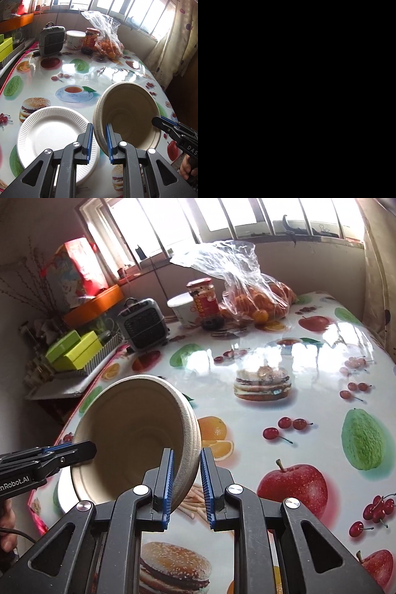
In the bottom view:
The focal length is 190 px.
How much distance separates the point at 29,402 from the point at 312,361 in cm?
135.8

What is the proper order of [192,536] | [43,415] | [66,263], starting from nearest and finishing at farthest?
[192,536] < [66,263] < [43,415]

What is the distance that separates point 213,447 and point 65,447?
177mm

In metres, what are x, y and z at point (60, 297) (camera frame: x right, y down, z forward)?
(-0.700, -0.534, 0.680)

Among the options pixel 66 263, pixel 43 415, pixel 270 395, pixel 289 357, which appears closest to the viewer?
pixel 270 395

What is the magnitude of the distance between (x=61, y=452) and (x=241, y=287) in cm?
49.5

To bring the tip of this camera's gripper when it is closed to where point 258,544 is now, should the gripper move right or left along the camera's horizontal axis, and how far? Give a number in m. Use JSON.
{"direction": "right", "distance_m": 0.029}

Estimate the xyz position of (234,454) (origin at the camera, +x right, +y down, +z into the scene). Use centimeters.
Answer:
(4.6, 7.2, 22.3)

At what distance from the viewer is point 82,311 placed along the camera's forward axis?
2.031 ft

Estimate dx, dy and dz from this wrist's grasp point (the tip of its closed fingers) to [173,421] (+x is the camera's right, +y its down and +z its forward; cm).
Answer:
(-1.3, -2.0, 4.0)

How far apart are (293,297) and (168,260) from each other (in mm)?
491

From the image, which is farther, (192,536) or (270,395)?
(270,395)

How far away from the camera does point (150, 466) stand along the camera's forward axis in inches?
6.70

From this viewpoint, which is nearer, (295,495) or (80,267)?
(295,495)

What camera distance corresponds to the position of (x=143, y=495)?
2.84 inches

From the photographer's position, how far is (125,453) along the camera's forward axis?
18.1 centimetres

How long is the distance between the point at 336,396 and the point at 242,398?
0.152 m

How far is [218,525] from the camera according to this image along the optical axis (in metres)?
0.065

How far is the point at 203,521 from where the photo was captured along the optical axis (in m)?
0.173

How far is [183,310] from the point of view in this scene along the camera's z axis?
485 millimetres

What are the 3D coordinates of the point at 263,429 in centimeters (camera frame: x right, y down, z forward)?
(8.6, 4.3, 23.4)

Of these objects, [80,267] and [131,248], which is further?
[131,248]

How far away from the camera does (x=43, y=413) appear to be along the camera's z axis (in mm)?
904

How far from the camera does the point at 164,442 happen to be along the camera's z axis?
176mm

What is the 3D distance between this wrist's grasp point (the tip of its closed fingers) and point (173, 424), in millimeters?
47

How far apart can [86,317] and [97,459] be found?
720 millimetres

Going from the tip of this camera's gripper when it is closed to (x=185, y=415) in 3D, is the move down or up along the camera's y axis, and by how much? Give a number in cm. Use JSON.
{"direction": "up", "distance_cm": 2.9}
